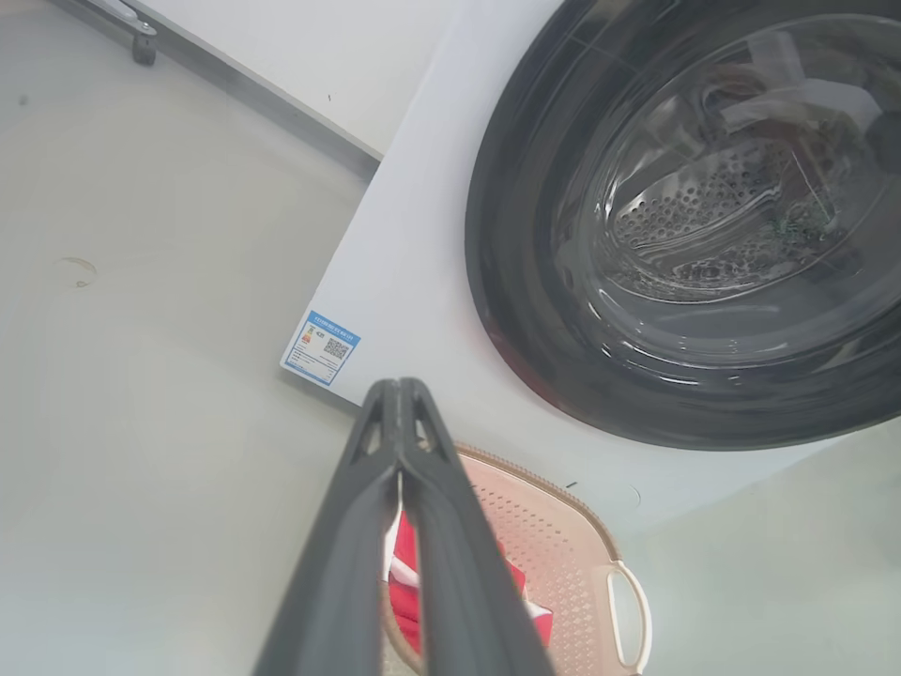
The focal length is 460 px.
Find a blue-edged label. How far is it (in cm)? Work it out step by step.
Position in the image: (325, 344)
Opposite edges: (297, 336), (343, 362)
Apparent span = √((343 − 297)² + (362 − 336)²) = 53 px
Real span ≈ 6.9 cm
Depth = focal length × real span ÷ apparent span = 460 × 6.9 ÷ 53 = 59.9 cm
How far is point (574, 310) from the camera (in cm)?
44.8
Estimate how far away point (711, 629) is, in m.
0.77
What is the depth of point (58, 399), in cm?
50.0
